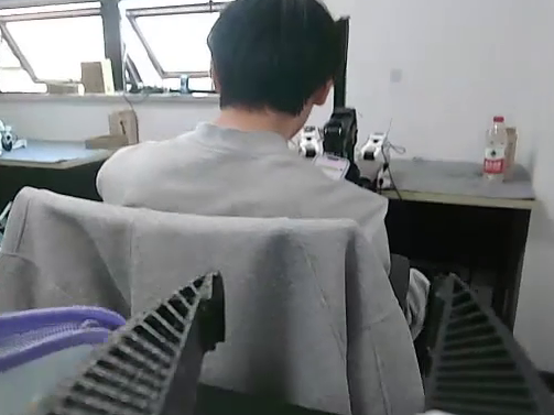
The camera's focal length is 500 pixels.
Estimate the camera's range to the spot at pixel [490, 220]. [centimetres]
159.2 centimetres

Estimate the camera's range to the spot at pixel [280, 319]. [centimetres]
56.0 centimetres

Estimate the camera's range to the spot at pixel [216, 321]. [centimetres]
12.4 centimetres

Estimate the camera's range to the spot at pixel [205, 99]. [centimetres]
237.6 centimetres

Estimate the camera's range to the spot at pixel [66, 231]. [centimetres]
60.9 centimetres

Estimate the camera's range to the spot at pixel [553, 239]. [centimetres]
158.5 centimetres

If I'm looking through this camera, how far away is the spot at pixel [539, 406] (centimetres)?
8.2 centimetres

